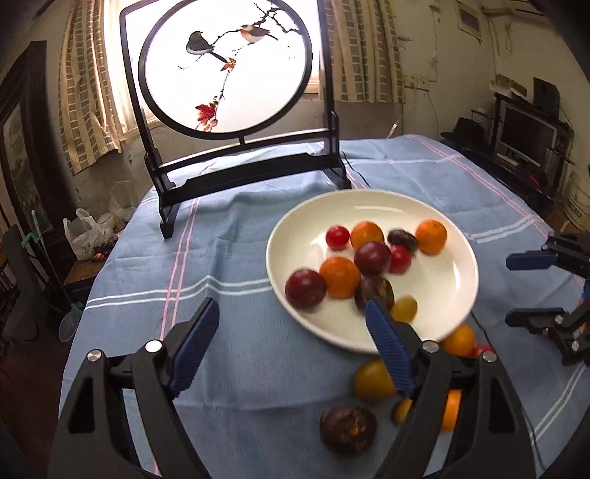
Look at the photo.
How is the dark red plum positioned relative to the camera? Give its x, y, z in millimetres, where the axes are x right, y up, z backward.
12, -41, -198
